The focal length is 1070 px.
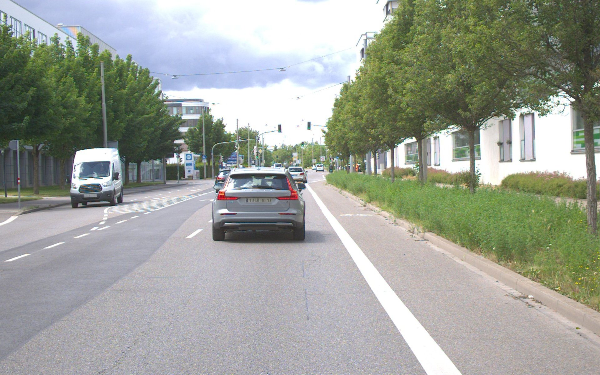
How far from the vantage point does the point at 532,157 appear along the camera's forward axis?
179 feet

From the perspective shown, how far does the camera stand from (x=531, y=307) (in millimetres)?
11489

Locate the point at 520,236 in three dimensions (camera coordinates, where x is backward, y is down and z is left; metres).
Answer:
(-15.14, 0.74, -3.15)

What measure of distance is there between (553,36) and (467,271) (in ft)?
11.8

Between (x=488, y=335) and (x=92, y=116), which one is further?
(x=92, y=116)

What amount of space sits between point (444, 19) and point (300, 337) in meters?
18.6

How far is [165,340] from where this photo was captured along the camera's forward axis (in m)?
9.35

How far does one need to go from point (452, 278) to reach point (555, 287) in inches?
97.4

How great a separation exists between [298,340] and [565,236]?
7895 millimetres

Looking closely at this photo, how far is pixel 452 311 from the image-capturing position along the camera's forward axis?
11.2m

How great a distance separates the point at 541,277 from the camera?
522 inches

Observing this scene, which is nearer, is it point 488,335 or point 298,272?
point 488,335

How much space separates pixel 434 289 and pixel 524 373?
534cm

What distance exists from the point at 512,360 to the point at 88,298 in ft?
18.8

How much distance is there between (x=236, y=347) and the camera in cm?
904

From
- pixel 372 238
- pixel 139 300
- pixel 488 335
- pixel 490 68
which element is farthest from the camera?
pixel 372 238

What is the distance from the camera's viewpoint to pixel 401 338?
9551 millimetres

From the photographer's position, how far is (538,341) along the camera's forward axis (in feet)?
30.6

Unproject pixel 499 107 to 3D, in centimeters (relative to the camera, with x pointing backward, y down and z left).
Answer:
(-2744, -195, -516)

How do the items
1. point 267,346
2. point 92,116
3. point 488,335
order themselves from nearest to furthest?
point 267,346
point 488,335
point 92,116

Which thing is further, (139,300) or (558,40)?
(558,40)

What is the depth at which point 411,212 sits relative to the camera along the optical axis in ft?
88.4

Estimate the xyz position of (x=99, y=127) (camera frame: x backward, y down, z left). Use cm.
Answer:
(-7623, -402, 1410)
